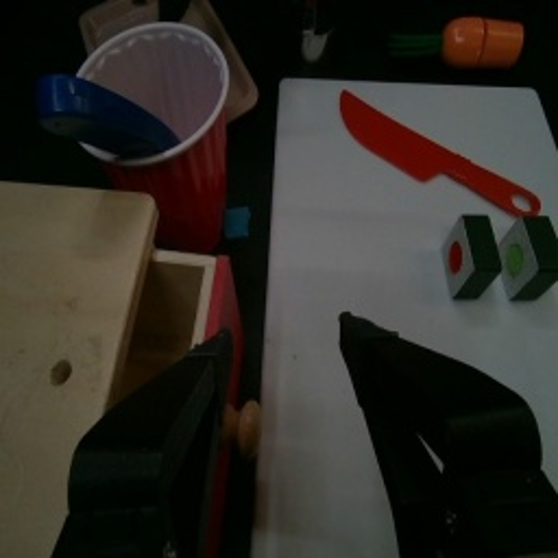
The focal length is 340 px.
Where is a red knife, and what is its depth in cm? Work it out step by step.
Location: (415, 149)
Opposite edges: (423, 181), (442, 146)
Size in pixels = √((442 − 423)² + (181 − 146)²) = 40 px
True size ≈ 3.2 cm
Distance from the camera = focal length × true size / size in pixels = 340 × 3.2 / 40 = 27.2 cm
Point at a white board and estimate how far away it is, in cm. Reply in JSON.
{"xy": [360, 262], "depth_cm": 24.9}
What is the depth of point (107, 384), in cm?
12.6
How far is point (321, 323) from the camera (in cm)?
23.3
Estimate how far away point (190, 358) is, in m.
0.112
